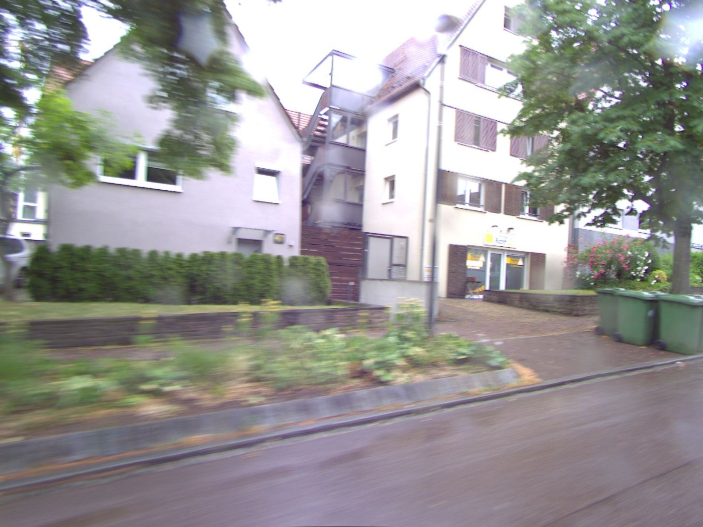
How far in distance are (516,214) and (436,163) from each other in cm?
1441

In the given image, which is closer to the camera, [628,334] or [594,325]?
[628,334]

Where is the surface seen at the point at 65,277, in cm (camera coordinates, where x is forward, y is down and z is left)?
(1024, 32, 687)

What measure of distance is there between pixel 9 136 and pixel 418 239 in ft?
43.3

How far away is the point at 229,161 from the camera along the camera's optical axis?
677 cm

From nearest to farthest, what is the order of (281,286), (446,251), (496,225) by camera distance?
1. (281,286)
2. (446,251)
3. (496,225)

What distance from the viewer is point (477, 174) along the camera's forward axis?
19.1 meters

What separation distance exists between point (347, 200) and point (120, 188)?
35.7 feet

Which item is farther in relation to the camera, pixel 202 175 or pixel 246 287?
pixel 246 287

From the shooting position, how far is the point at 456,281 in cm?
1845

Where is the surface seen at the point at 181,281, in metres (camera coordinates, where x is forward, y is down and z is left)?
(11.57, 0.46, 4.59)

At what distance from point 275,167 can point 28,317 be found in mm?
9157

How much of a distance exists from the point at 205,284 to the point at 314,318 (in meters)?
3.60

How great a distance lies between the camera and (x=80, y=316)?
6841mm

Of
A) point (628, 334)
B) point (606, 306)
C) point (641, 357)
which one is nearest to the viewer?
point (641, 357)

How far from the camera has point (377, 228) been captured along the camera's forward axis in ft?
65.5

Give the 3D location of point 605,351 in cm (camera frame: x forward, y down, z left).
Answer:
(784, 152, -455)

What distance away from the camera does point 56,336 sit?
261 inches

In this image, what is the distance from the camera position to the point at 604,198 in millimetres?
13965

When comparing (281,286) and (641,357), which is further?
(281,286)

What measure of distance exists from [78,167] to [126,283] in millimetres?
2858

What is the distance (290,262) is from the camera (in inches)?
468

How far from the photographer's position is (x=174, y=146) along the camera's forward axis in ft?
20.2
